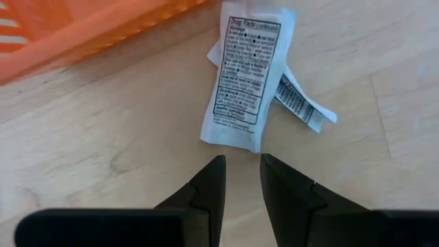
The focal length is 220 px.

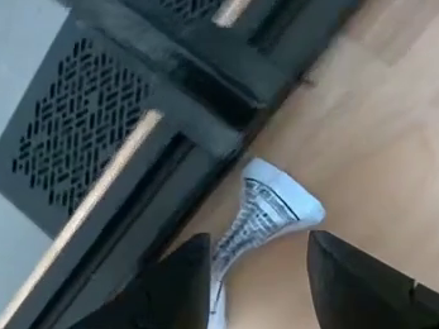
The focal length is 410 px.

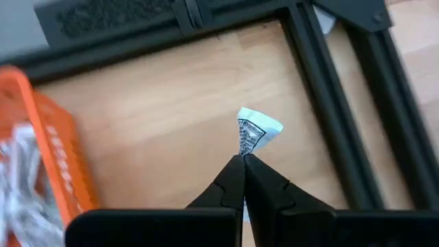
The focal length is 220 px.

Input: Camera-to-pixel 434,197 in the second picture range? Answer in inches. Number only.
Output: 4.0
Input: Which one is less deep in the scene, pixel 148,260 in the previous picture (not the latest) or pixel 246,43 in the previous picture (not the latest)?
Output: pixel 246,43 in the previous picture (not the latest)
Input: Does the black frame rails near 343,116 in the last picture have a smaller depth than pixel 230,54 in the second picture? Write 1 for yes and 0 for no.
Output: 0
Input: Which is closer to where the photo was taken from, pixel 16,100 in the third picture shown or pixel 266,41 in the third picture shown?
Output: pixel 16,100 in the third picture shown
